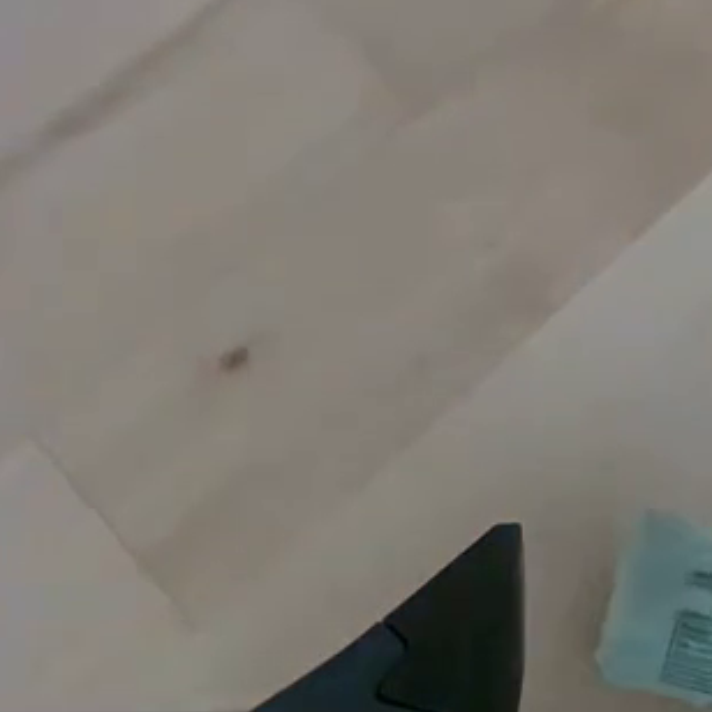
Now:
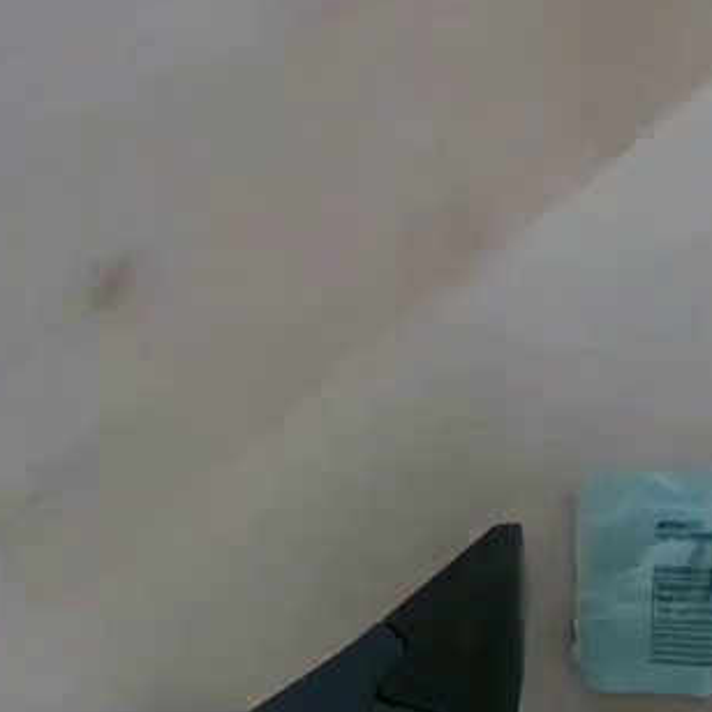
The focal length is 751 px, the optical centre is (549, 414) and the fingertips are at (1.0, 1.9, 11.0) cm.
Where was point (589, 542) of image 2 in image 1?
[626, 574]
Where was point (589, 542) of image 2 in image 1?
[626, 574]
